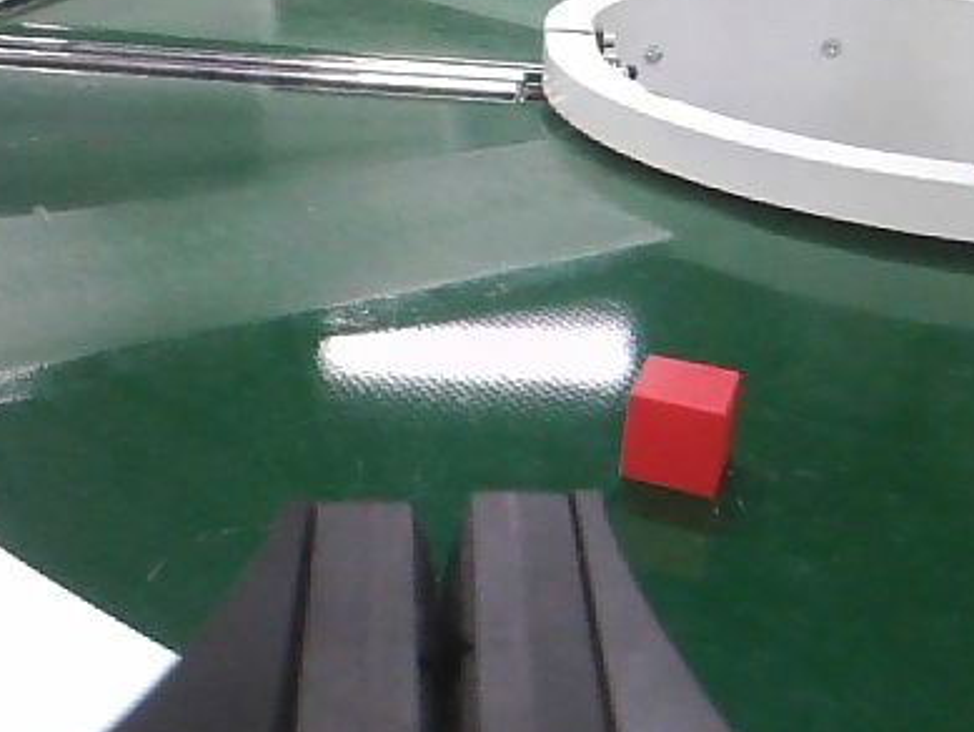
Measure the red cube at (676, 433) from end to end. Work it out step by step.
Physical size ≈ 4.6 cm
Opposite edges: (667, 484), (691, 361)
Size in the image = √((691 − 667)² + (484 − 361)²) = 125 px
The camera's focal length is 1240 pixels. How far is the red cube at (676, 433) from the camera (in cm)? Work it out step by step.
Distance from the camera = focal length × physical size / size in the image = 1240 × 4.6 / 125 = 45.6 cm
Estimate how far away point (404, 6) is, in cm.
121.0
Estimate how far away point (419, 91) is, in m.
0.92
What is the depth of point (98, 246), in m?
0.63
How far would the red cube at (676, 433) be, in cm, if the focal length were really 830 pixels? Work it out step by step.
Distance from the camera = focal length × physical size / size in the image = 830 × 4.6 / 125 = 30.5 cm
